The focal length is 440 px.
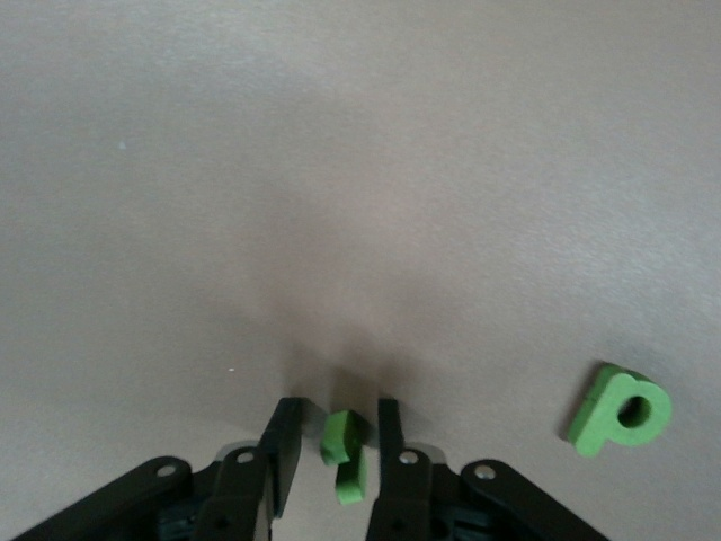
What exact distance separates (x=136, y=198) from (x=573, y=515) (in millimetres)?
153

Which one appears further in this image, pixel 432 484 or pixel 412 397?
pixel 412 397

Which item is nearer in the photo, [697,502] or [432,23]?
[432,23]

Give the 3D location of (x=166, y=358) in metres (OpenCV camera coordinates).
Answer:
(-0.071, 0.030, 0.156)

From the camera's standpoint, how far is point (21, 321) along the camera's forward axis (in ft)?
0.513

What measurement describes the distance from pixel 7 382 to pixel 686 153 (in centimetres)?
24.7

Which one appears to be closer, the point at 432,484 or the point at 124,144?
the point at 432,484

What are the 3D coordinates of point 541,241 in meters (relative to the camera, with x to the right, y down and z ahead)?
(0.057, -0.011, 0.141)

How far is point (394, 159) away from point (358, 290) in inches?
1.74

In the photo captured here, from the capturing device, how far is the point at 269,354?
15.4 centimetres

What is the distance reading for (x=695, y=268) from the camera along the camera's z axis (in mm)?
140

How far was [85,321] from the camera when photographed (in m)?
0.155

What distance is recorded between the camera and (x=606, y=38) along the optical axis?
5.05 inches

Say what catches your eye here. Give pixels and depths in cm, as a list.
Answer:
- small green letter [341,443]: 14.1 cm

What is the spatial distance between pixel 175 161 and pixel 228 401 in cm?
8.6

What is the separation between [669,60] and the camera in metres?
0.128

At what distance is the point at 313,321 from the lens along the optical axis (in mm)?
151

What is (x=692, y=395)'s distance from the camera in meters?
0.148
